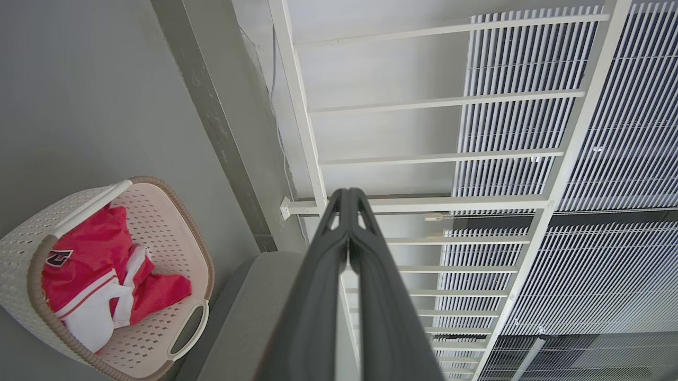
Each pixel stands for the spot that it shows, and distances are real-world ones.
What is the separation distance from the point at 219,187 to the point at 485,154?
0.841 meters

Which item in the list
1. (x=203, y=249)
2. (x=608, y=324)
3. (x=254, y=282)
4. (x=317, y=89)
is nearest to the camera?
(x=203, y=249)

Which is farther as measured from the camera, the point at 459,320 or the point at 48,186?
the point at 459,320

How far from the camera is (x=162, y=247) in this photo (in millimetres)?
496

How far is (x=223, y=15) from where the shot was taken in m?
0.702

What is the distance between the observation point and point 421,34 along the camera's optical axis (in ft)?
2.106

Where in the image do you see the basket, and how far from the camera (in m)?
(159,222), 0.462 m

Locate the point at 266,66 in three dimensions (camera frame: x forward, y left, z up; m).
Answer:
(0.929, 0.258, 0.418)

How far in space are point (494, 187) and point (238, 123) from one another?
0.910 m

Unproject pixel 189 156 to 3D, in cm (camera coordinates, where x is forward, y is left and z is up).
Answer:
(65.7, 37.8, 6.6)

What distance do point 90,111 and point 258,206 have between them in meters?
0.509

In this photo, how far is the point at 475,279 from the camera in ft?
4.085

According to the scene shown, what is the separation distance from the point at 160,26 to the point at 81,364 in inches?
26.65

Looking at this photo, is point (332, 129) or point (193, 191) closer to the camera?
point (193, 191)

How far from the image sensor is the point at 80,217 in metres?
0.279

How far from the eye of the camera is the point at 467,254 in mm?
1168

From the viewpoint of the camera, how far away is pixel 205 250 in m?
0.500

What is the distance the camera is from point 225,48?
708mm
